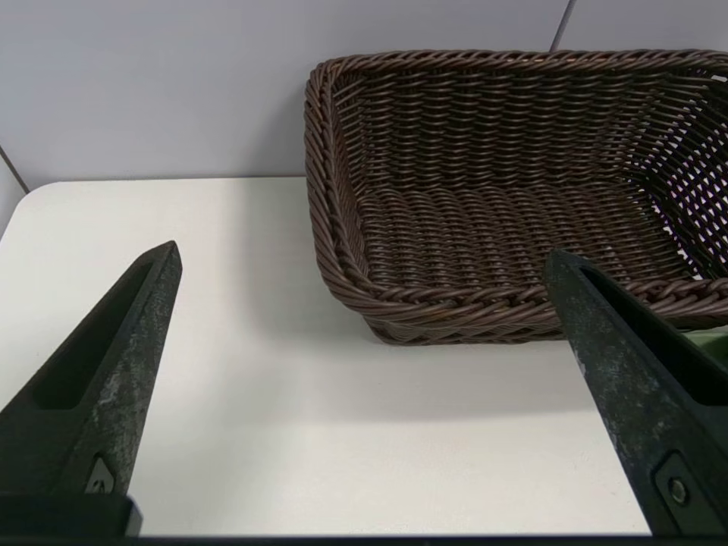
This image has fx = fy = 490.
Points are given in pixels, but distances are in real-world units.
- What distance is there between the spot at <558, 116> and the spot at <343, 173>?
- 16.3 centimetres
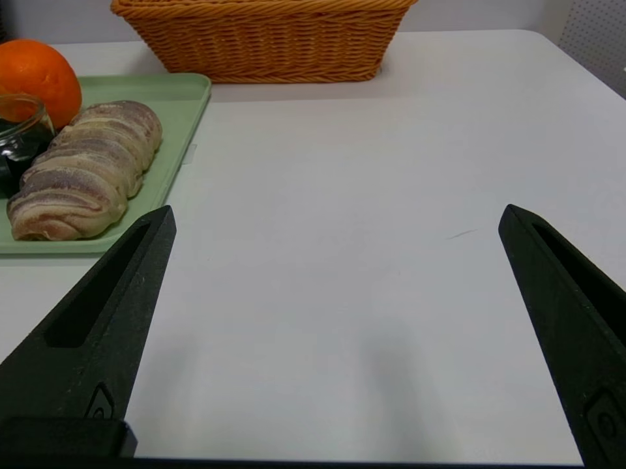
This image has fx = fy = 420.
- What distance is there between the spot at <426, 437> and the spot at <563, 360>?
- 10.8 centimetres
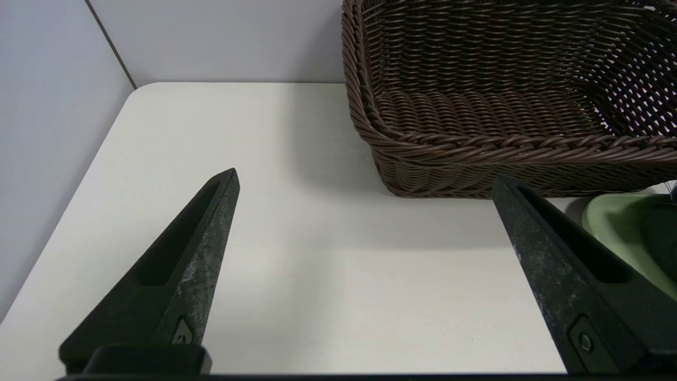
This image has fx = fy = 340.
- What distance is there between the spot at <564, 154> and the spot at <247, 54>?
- 31.0 centimetres
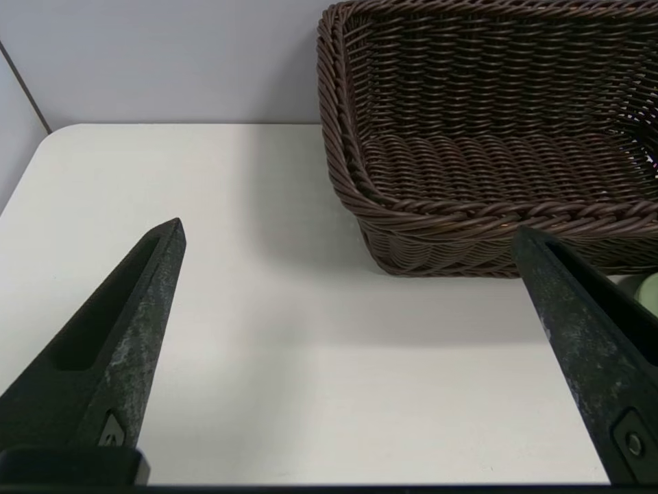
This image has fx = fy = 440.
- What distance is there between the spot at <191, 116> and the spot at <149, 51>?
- 6.3 centimetres
